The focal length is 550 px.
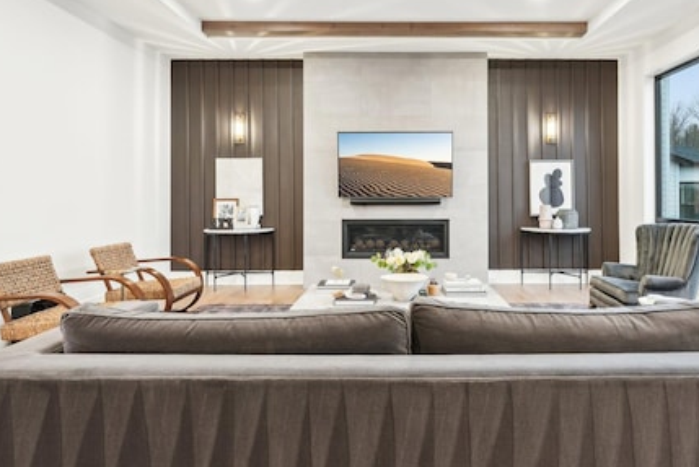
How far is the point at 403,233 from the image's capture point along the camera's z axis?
21.4 feet

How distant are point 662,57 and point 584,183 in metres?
1.74

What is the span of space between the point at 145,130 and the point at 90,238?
1619 millimetres

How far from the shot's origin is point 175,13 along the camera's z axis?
200 inches

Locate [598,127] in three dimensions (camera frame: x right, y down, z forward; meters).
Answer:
(3.13, -1.33, 6.62)

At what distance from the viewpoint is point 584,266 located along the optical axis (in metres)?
6.74

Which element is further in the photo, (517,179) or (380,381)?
(517,179)

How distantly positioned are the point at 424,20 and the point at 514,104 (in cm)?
189

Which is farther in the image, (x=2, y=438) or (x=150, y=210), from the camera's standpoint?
(x=150, y=210)

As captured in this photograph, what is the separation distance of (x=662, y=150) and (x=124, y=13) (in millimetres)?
5807

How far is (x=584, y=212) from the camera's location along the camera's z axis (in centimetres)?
670

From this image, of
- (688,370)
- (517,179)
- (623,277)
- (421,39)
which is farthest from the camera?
(517,179)

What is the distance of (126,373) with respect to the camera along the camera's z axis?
1.52m

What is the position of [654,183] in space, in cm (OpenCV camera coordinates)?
(352, -58, 609)

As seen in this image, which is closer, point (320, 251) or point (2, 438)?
point (2, 438)

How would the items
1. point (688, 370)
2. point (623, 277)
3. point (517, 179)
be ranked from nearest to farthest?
1. point (688, 370)
2. point (623, 277)
3. point (517, 179)

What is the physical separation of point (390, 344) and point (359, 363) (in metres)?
0.15

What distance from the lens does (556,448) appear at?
142 cm

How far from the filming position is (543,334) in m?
1.60

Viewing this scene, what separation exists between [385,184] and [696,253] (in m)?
3.41

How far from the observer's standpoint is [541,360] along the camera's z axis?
4.88ft

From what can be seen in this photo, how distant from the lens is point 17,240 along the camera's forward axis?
4288 millimetres

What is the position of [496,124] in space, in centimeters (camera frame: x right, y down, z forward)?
(183, -136, 666)
